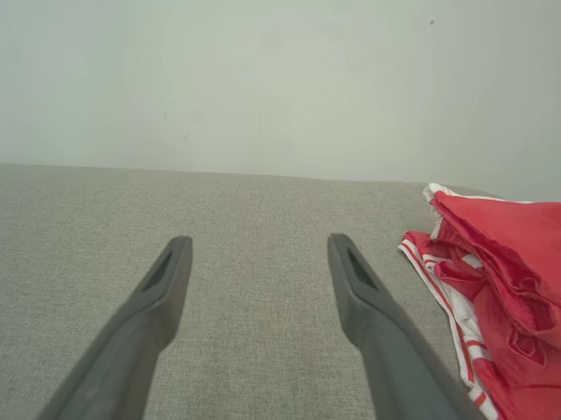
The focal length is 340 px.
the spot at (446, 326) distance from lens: 9.3 inches
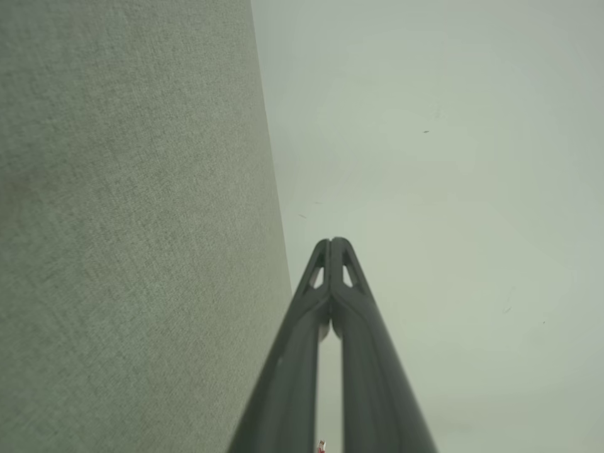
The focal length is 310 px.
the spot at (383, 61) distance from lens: 17.4 inches
